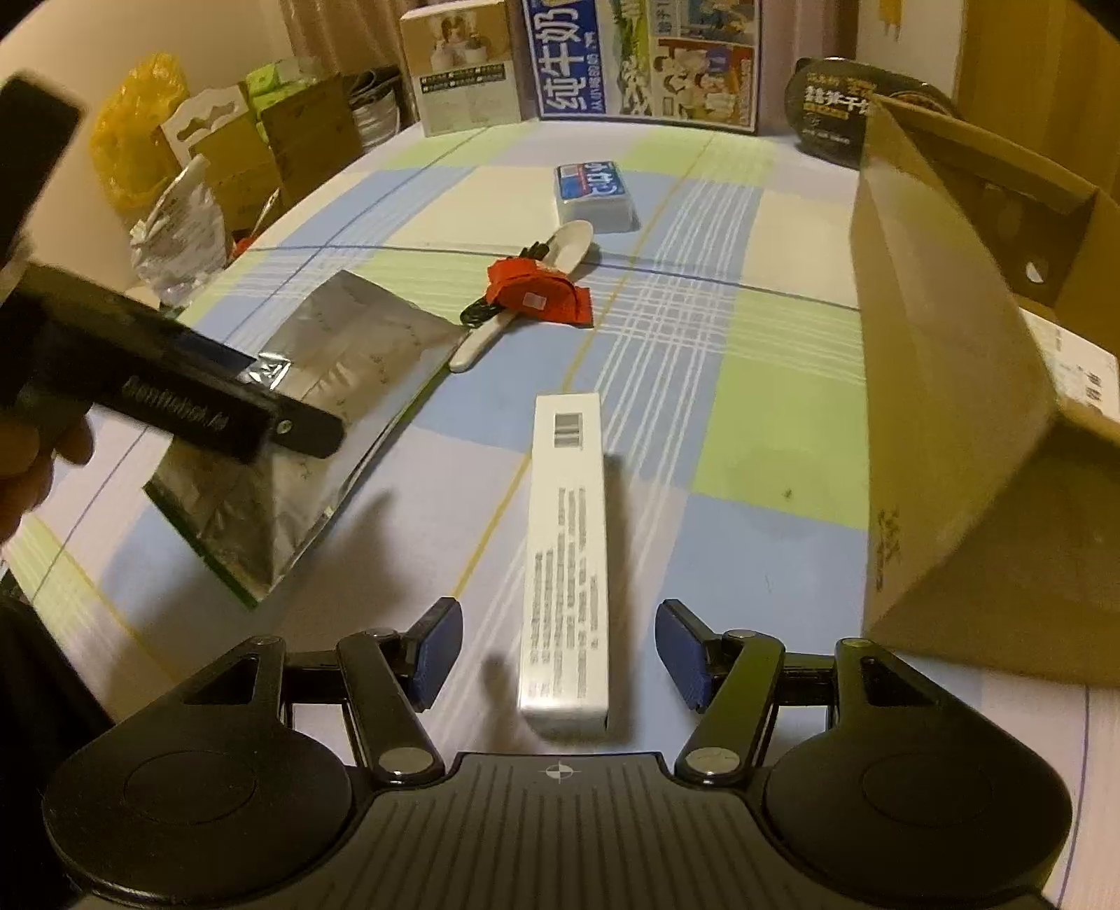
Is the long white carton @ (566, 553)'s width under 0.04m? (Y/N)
Y
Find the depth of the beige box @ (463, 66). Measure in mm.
It's about 489mm away.
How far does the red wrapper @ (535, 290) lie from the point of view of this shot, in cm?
Maybe 29.1cm.
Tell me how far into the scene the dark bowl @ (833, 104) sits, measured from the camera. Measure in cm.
I'd say 38.9cm.
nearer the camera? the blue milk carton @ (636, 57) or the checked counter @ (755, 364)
The checked counter.
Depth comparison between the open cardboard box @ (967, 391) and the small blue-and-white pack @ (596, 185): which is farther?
Farther: the small blue-and-white pack
